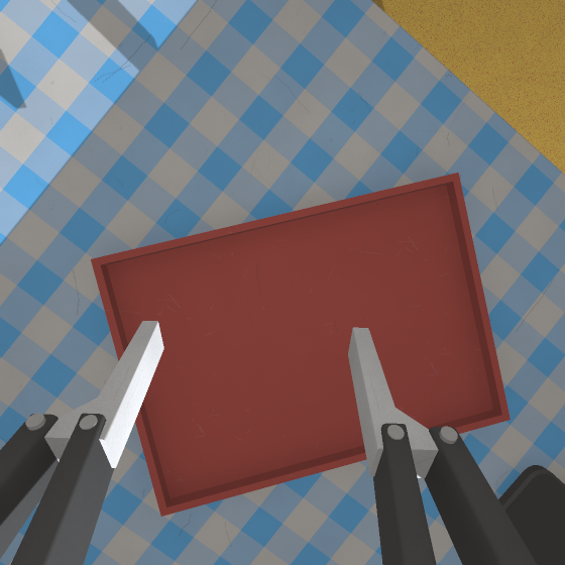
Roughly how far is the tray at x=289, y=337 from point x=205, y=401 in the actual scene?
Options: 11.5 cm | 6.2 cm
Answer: 6.2 cm
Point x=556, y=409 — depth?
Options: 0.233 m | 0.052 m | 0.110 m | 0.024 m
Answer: 0.233 m
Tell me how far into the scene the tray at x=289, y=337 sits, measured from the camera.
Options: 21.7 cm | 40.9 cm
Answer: 21.7 cm
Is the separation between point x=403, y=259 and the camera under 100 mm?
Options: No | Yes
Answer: No
